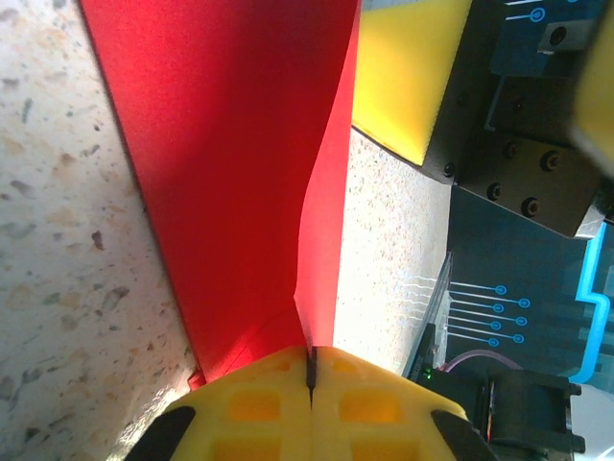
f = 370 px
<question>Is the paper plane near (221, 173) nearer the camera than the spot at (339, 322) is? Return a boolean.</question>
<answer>True</answer>
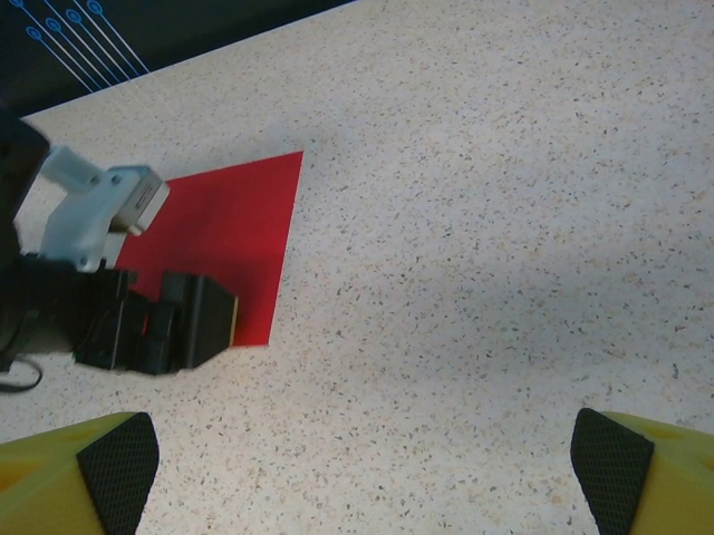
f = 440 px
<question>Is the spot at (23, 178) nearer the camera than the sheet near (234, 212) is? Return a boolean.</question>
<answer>True</answer>
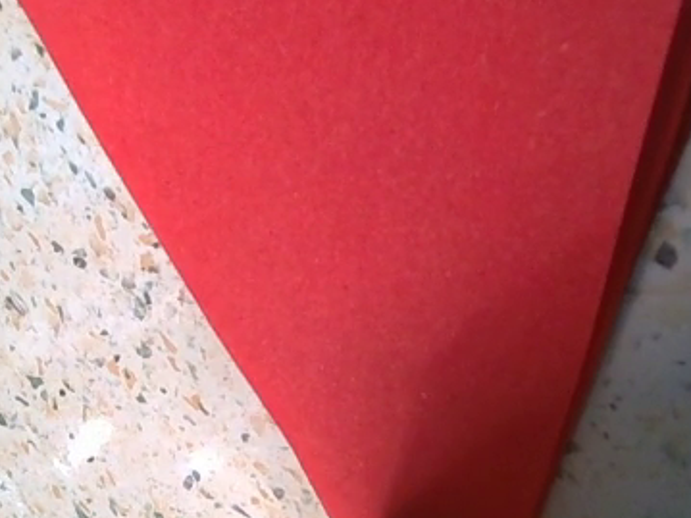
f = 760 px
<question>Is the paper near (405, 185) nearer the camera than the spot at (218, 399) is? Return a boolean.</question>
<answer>True</answer>
